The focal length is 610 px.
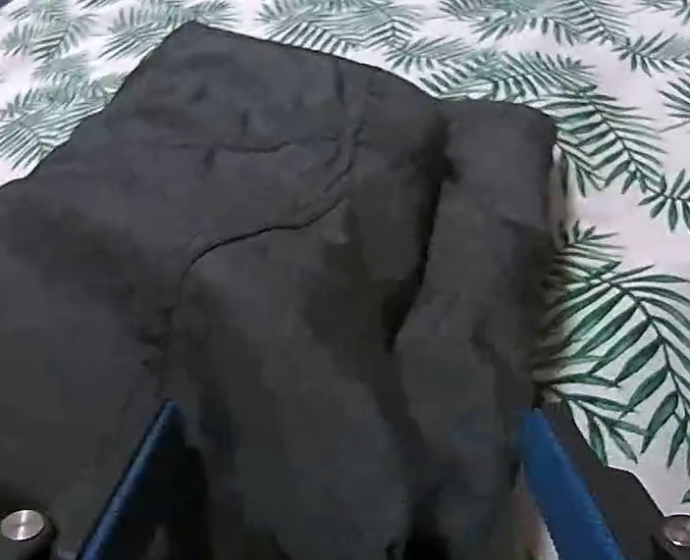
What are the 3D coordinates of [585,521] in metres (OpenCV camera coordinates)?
(0.035, 0.035, 0.078)

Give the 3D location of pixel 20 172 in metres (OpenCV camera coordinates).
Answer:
(-0.256, -0.082, 0.421)

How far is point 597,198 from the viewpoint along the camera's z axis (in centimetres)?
32.8

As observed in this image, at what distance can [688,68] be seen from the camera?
1.327 feet

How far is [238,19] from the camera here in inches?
24.51

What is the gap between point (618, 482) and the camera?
0.082m

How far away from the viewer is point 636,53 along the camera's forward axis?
1.451ft

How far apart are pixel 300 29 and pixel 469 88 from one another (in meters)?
0.228

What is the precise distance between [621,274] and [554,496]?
205 mm

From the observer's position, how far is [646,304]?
0.248 meters

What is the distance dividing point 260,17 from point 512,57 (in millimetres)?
315

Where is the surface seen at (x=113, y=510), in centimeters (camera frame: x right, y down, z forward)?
(-3.2, 3.2, 7.5)

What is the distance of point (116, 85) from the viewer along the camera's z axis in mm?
526

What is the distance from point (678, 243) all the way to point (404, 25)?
1.196ft

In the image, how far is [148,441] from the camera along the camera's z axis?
92 millimetres

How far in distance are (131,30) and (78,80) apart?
0.411ft

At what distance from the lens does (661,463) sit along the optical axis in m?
0.187

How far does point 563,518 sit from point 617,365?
6.17 inches
